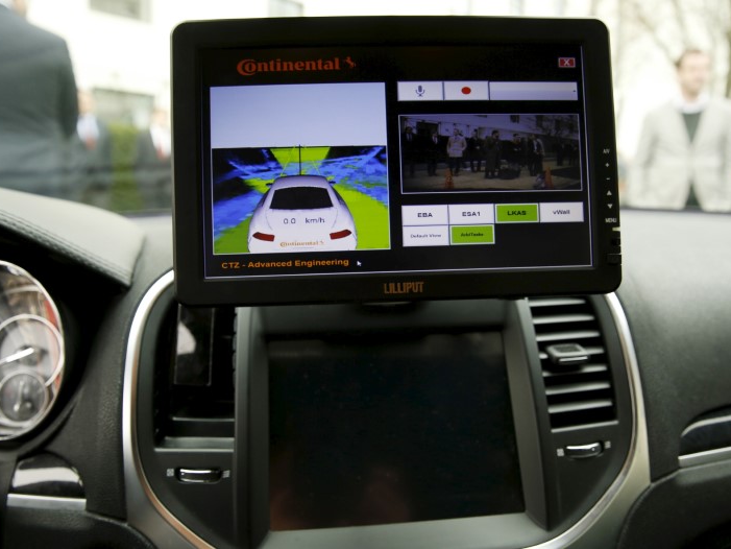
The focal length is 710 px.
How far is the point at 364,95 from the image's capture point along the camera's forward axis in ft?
4.07

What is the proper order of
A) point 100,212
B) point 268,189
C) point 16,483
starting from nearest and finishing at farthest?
point 268,189
point 16,483
point 100,212

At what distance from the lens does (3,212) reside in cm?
139

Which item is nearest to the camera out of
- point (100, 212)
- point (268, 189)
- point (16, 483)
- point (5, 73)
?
point (268, 189)

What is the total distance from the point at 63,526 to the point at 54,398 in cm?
26

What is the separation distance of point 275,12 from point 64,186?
1049 millimetres

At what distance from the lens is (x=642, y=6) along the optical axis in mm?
2386

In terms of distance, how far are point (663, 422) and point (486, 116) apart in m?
0.83

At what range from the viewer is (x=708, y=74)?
2.48 metres

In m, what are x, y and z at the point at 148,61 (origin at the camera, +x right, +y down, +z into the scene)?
(-0.65, -0.64, 2.14)

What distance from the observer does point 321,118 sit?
1.23 meters

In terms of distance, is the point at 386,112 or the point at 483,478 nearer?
the point at 386,112

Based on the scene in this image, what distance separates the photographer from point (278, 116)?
1225mm

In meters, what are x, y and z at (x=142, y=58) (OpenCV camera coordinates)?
(-0.71, -0.68, 2.25)

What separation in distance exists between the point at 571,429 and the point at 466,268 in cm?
50

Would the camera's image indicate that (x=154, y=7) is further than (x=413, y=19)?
Yes

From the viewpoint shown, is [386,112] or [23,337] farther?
[23,337]

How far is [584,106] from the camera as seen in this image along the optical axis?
1288 millimetres

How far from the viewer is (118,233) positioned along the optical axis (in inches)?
65.4

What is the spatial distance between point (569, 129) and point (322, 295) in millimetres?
539

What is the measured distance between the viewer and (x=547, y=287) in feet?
4.24

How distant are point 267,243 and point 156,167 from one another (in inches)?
37.3

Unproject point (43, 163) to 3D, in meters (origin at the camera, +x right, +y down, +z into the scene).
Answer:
(-0.99, -0.34, 2.19)
